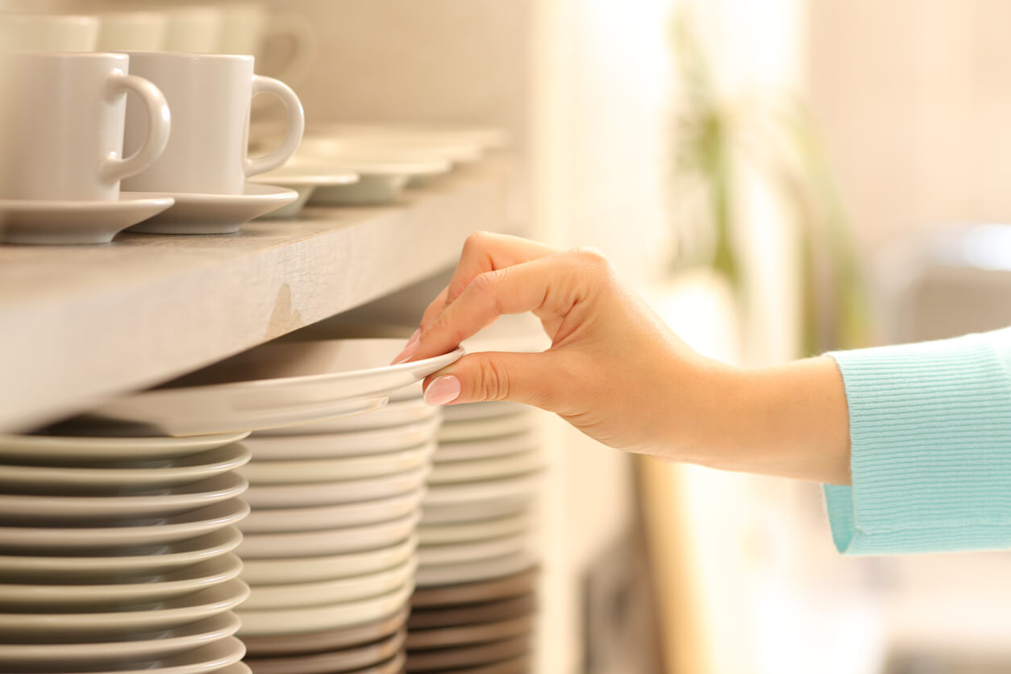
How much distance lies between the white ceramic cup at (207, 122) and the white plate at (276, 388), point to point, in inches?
around 7.3 in

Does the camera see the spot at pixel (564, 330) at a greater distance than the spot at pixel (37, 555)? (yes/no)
yes

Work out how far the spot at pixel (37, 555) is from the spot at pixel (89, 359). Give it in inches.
around 7.7 in

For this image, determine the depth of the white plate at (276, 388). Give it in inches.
around 32.3 in

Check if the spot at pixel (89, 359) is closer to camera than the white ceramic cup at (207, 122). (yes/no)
yes

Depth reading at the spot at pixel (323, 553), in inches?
around 41.5 in

